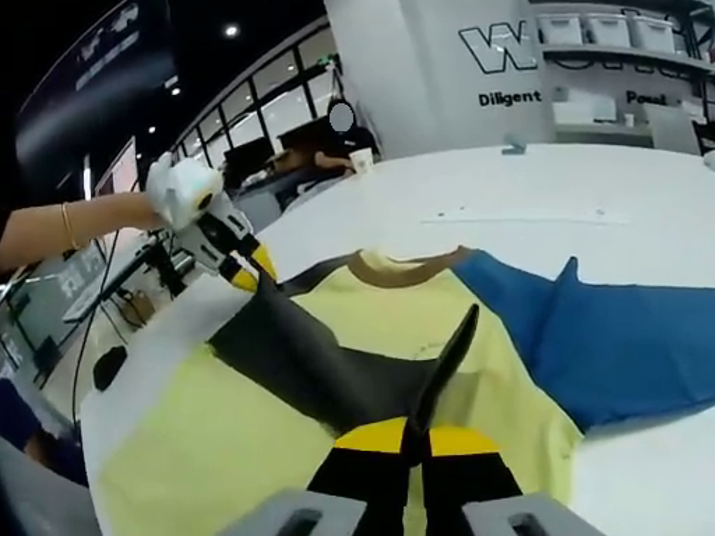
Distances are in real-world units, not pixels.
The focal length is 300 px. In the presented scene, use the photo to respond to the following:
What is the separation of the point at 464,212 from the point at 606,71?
241.1 cm

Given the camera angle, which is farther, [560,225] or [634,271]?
[560,225]

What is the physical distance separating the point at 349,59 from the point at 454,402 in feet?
9.309

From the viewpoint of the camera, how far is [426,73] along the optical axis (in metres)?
2.060

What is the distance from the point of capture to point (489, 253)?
0.291 meters

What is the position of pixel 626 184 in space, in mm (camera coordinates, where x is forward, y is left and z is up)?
(332, -444, 156)

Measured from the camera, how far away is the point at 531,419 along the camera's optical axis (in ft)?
0.403

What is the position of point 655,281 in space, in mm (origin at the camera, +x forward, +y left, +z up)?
(159, -256, -6)

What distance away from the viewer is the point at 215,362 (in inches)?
11.16

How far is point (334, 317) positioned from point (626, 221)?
364 millimetres

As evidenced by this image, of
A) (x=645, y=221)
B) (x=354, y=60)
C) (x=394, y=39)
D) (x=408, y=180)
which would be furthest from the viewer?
(x=354, y=60)

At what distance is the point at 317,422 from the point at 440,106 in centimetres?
265.5

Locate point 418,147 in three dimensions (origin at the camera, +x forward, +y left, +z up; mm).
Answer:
(2380, -493, 1056)

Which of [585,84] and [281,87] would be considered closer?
[585,84]

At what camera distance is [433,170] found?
2.303ft

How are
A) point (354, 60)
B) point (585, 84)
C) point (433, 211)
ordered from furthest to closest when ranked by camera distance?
point (354, 60), point (585, 84), point (433, 211)

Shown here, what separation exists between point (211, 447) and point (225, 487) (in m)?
0.044

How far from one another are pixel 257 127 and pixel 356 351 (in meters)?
4.675

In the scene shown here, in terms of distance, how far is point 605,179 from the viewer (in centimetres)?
37.3

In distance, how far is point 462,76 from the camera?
2015 millimetres

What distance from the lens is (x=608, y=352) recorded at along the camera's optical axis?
0.439ft

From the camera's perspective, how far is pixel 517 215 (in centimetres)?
34.7

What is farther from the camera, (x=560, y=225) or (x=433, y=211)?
(x=433, y=211)
